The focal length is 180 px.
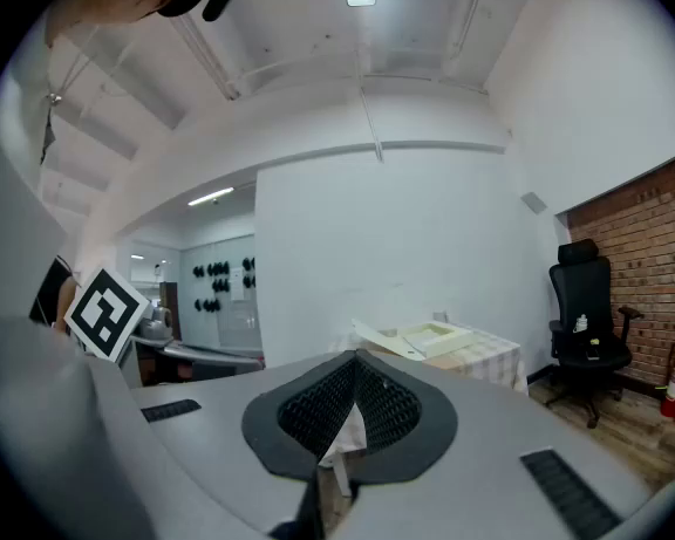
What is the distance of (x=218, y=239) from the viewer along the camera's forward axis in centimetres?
333.9

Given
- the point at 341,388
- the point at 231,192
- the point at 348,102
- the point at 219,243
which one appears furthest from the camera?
the point at 219,243

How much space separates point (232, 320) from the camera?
3396 mm

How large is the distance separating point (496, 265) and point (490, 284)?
152mm

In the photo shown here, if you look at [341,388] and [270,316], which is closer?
[341,388]

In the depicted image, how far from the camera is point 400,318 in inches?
42.85

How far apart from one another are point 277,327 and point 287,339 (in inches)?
4.41

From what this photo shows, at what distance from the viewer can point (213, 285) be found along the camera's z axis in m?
3.506

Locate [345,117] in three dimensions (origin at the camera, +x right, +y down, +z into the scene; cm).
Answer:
(4.1, -131.6, 124.0)

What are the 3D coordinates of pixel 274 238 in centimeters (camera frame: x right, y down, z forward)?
(-46.6, -23.2, 127.3)

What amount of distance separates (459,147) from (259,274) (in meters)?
1.939

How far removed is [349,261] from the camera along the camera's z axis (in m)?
1.171

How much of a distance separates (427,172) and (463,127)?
0.681 metres

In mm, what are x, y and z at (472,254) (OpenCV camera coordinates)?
(952, -104, 1045)

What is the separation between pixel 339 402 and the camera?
85 millimetres

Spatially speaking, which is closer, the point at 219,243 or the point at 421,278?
the point at 421,278

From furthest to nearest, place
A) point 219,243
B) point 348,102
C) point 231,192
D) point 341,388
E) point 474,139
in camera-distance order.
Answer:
1. point 219,243
2. point 231,192
3. point 348,102
4. point 474,139
5. point 341,388

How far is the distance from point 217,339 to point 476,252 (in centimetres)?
466.2

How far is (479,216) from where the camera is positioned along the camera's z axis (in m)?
1.054

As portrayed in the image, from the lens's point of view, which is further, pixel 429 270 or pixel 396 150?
pixel 396 150

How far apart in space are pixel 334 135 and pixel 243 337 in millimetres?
3774

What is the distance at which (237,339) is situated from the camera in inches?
132.08

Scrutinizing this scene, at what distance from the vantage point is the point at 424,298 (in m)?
1.075
